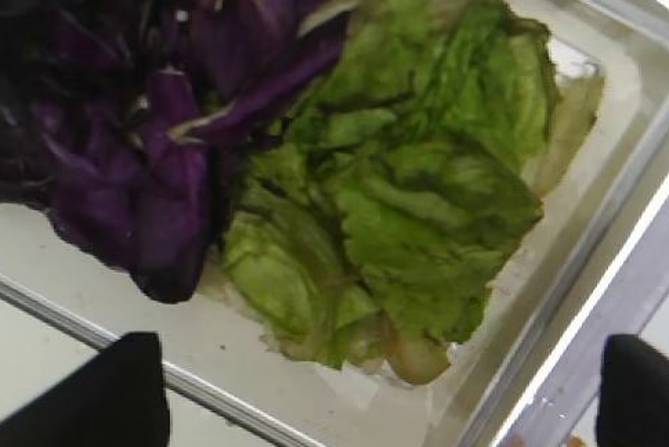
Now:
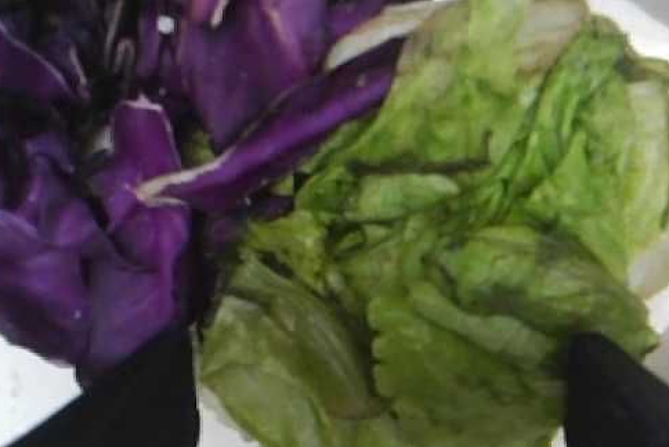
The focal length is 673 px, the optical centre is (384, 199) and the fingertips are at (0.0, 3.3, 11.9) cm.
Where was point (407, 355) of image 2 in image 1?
[366, 230]
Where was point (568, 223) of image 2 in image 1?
[471, 132]
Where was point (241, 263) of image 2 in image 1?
[247, 188]
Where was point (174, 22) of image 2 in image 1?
[188, 14]
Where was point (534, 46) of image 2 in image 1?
[440, 13]
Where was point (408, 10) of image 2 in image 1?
out of view
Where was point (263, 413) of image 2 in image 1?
[269, 294]
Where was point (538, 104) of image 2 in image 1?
[445, 53]
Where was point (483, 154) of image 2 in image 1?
[409, 88]
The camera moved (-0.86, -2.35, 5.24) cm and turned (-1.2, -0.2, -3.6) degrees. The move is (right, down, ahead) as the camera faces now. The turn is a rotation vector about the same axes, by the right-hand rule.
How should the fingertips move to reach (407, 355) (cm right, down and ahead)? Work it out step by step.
Match in image 1: (366, 230)
Lens distortion: small
Corrected for the turn = (366, 230) rotated by (1.2, 0.2, 3.6) degrees = (367, 215)
Shift in y = 215 − 355 = -140 px
Pixels from centre = 215 − 199 = 16 px
Depth = (focal length × move down − pixels from centre × move ahead) / shift = (673 × (-2.35) − 16 × 5.24) / (-140) = (-1581.55 − 83.84) / (-140) = -1665.39 / (-140) = 11.9 cm
Right of the camera = (x − centre x) × depth / focal length = (407 − 384) × 11.9 / 673 = 0.4 cm
Down from the camera = (y − centre y) × depth / focal length = (355 − 199) × 11.9 / 673 = 2.8 cm
Offset = (right, down, depth) − fingertips = (0.4, 2.8, 11.9) − (0.0, 3.3, 11.9) = (0.4, -0.5, 0.0) cm
Between the fingers? yes
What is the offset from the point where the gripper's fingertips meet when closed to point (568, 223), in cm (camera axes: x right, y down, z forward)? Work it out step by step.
Match in image 1: (471, 132)
Lens distortion: small
Corrected for the turn = (471, 132) rotated by (1.2, 0.2, 3.6) degrees = (478, 123)
Shift in y = 123 − 223 = -100 px
Pixels from centre = 123 − 199 = -76 px
Depth = (focal length × move down − pixels from centre × move ahead) / shift = (673 × (-2.35) − (-76) × 5.24) / (-100) = (-1581.55 − (-398.24)) / (-100) = -1183.31 / (-100) = 11.8 cm
Right of the camera = (x − centre x) × depth / focal length = (568 − 384) × 11.8 / 673 = 3.2 cm
Down from the camera = (y − centre y) × depth / focal length = (223 − 199) × 11.8 / 673 = 0.4 cm
Offset = (right, down, depth) − fingertips = (3.2, 0.4, 11.8) − (0.0, 3.3, 11.9) = (3.2, -2.9, -0.1) cm
Between the fingers? no
